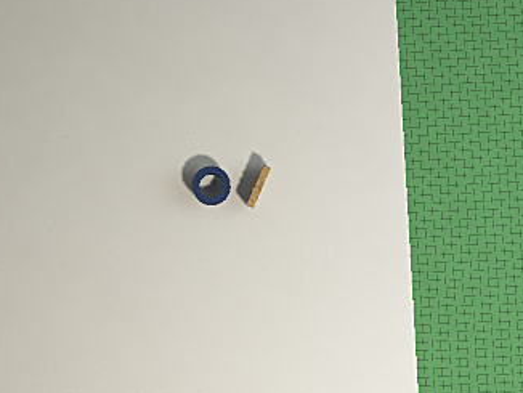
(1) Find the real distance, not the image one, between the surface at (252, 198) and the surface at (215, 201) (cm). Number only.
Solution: 4.7
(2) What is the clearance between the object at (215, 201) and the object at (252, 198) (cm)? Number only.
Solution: 2.6
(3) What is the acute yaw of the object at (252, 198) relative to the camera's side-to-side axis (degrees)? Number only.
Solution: 67
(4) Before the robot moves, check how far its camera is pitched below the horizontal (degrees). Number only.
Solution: 85
